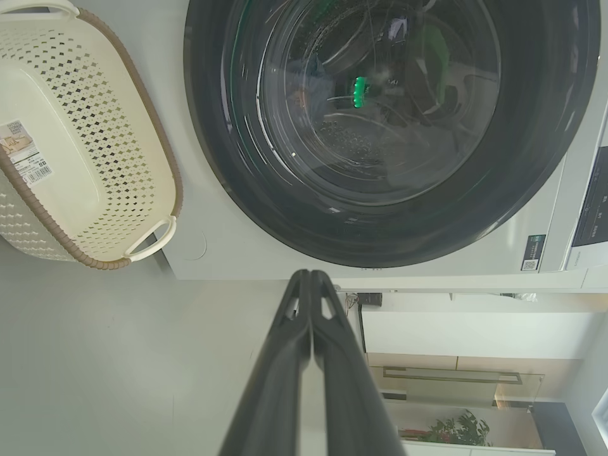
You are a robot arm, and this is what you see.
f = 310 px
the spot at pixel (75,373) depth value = 44.1 cm.
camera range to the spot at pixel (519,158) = 33.4 cm.
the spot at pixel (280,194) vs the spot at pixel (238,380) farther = The spot at pixel (238,380).
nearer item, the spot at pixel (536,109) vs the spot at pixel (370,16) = The spot at pixel (536,109).
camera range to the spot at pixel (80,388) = 44.7 cm.
